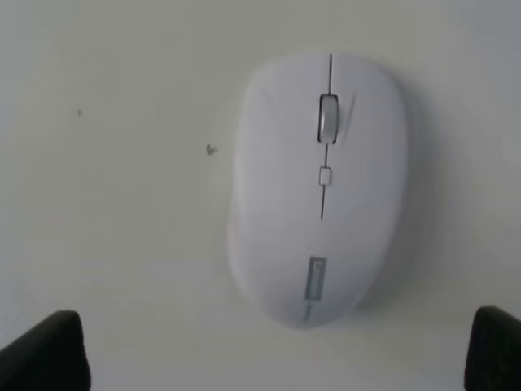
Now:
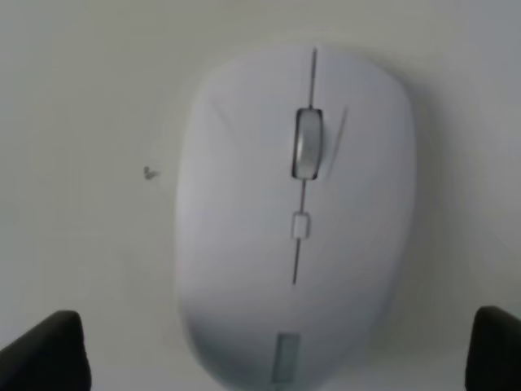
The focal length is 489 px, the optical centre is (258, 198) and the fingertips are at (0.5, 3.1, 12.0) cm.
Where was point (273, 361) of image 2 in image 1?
[306, 279]
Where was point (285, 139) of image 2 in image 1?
[312, 116]
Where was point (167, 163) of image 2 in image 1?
[223, 141]
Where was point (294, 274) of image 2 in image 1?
[321, 211]
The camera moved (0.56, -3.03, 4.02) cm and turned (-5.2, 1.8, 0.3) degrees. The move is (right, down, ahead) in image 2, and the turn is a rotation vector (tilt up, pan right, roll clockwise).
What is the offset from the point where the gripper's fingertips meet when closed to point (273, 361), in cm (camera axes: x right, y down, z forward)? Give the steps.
In image 1: (306, 279)
Lens distortion: small
Corrected for the turn = (306, 279) rotated by (5.2, -1.8, -0.3) degrees = (290, 234)
Shift in y = 234 - 361 = -127 px
Pixels from centre = 234 - 198 = 36 px
Depth = (focal length × move down - pixels from centre × move ahead) / shift = (489 × (-3.03) - 36 × 4.02) / (-127) = (-1481.67 - 144.72) / (-127) = -1626.39 / (-127) = 12.8 cm
Right of the camera = (x - centre x) × depth / focal length = (273 - 258) × 12.8 / 489 = 0.4 cm
Down from the camera = (y - centre y) × depth / focal length = (361 - 198) × 12.8 / 489 = 4.3 cm
From the fingertips = (right, down, depth) - fingertips = (0.4, 4.3, 12.8) - (0.5, 3.1, 12.0) = (-0.1, 1.2, 0.8) cm
If I closed now, would that point be between the fingertips? maybe
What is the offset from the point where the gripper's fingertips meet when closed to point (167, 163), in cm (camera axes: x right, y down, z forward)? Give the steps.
In image 1: (223, 141)
Lens distortion: small
Corrected for the turn = (223, 141) rotated by (5.2, -1.8, -0.3) degrees = (206, 95)
Shift in y = 95 - 163 = -68 px
Pixels from centre = 95 - 198 = -103 px
Depth = (focal length × move down - pixels from centre × move ahead) / shift = (489 × (-3.03) - (-103) × 4.02) / (-68) = (-1481.67 - (-414.06)) / (-68) = -1067.61 / (-68) = 15.7 cm
Right of the camera = (x - centre x) × depth / focal length = (167 - 258) × 15.7 / 489 = -2.9 cm
Down from the camera = (y - centre y) × depth / focal length = (163 - 198) × 15.7 / 489 = -1.1 cm
From the fingertips = (right, down, depth) - fingertips = (-2.9, -1.1, 15.7) - (0.5, 3.1, 12.0) = (-3.4, -4.2, 3.7) cm
If I closed now, would that point be between the fingertips? no
